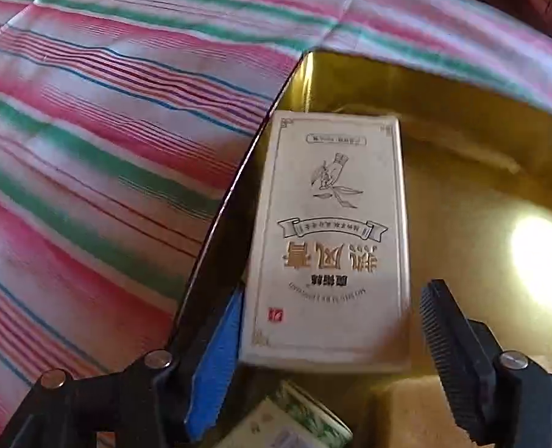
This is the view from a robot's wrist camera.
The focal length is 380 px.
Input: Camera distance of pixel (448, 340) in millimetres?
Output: 86
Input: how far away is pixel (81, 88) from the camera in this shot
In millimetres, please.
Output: 225
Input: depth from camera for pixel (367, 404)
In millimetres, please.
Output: 138
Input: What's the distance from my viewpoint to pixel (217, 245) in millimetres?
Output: 127
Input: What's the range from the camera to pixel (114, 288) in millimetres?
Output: 164
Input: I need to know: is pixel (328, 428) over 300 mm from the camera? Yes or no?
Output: No.
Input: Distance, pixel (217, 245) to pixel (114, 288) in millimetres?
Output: 72
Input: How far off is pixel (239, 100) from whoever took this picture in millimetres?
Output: 219
